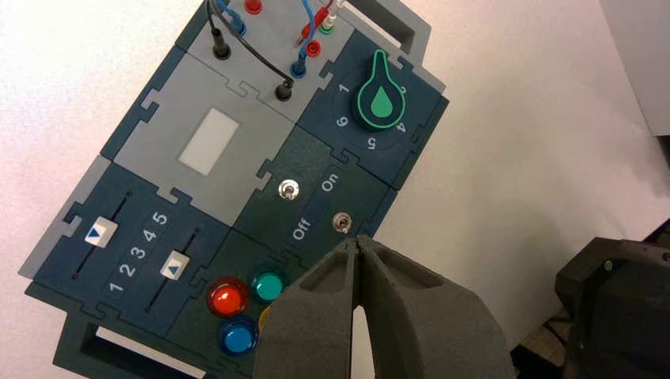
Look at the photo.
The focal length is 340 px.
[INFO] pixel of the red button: (228, 298)
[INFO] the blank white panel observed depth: 26.5 centimetres
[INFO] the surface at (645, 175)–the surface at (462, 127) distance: 31.4 centimetres
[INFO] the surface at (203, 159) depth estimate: 26.5 centimetres
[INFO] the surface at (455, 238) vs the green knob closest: the green knob
